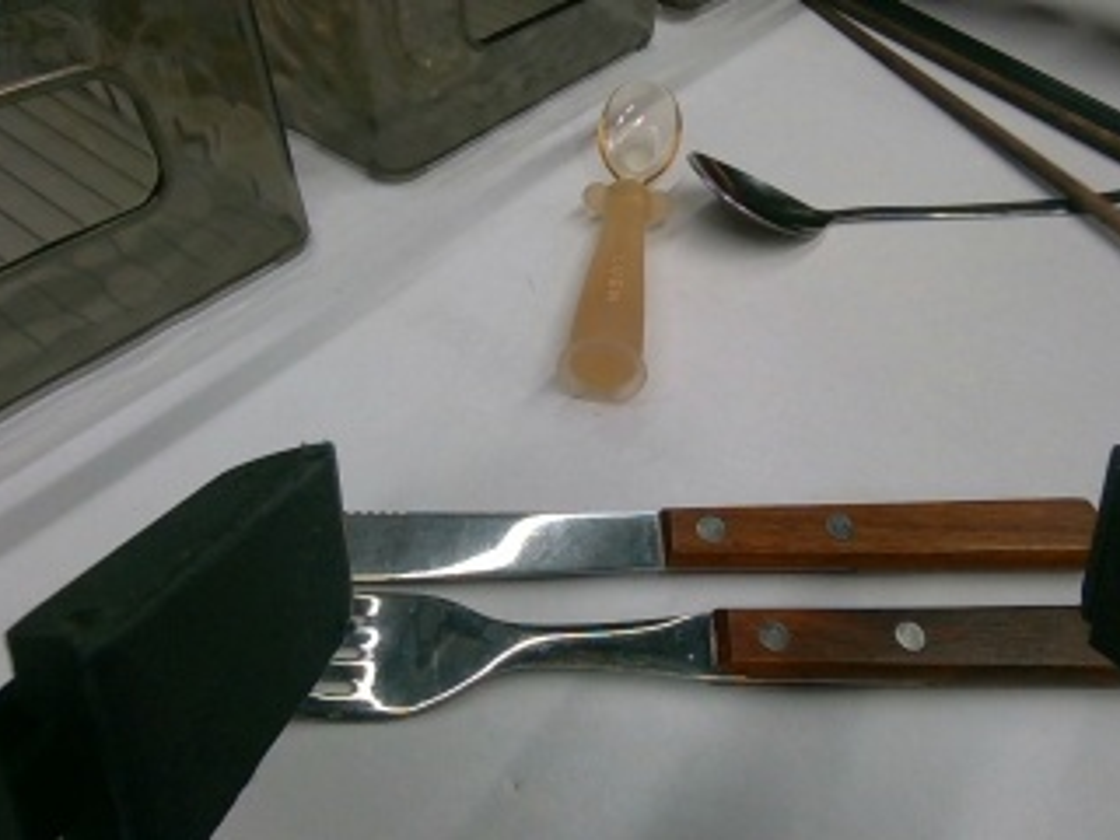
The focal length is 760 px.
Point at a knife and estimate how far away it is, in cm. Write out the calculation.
Pixel: (1020, 533)
Endpoints: (719, 508), (720, 568)
Apparent span = sqrt((720 - 719)^2 + (568 - 508)^2) = 60 px
True span: about 1.2 cm
Depth = focal length * true span / apparent span = 760 * 1.2 / 60 = 15.2 cm
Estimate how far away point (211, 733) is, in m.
0.064
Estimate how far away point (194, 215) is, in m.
0.178
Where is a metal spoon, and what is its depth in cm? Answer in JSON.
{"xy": [743, 190], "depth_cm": 23.3}
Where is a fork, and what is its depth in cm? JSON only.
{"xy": [421, 649], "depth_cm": 14.0}
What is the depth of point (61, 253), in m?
0.156
